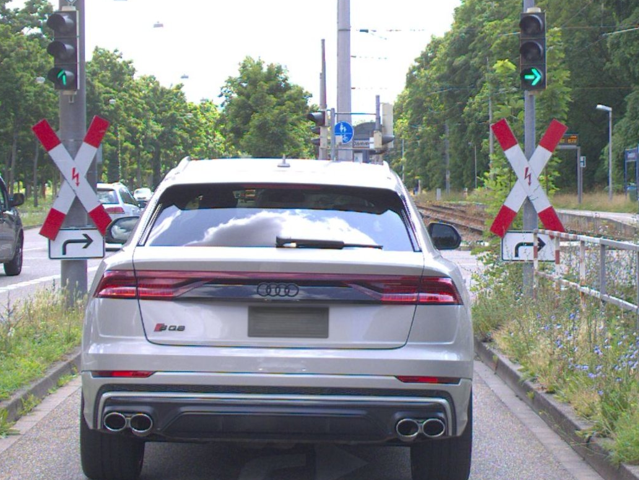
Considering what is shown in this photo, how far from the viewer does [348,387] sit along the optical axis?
988cm

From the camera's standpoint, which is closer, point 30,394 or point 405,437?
point 405,437

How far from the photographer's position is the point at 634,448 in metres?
11.0

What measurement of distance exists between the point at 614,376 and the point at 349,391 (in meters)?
2.64

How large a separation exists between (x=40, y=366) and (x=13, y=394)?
1694 millimetres

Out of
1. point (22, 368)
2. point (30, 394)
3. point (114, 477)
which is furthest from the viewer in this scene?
point (22, 368)

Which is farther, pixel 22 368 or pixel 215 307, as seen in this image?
pixel 22 368

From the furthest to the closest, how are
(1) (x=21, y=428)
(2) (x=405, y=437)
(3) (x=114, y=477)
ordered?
(1) (x=21, y=428)
(3) (x=114, y=477)
(2) (x=405, y=437)

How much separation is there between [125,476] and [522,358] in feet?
25.0

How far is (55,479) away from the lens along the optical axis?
10943 mm

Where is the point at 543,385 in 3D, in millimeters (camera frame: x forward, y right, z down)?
(15798, 1666, 1076)

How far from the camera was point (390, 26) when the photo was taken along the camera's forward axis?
57271 millimetres

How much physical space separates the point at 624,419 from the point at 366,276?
2.65 metres

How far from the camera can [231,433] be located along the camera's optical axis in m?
9.83

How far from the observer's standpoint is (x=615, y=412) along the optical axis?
12758 millimetres

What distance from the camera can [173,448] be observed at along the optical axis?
1056 centimetres

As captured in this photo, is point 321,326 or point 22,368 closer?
point 321,326

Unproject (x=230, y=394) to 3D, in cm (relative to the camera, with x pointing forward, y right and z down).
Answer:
(993, -41, 72)

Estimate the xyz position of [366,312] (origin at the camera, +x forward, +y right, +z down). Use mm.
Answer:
(9959, 223, 336)

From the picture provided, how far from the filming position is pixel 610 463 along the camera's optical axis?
1157 centimetres

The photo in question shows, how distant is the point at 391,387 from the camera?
9.89 meters

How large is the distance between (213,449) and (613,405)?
2591 millimetres

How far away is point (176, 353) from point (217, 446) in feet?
1.70
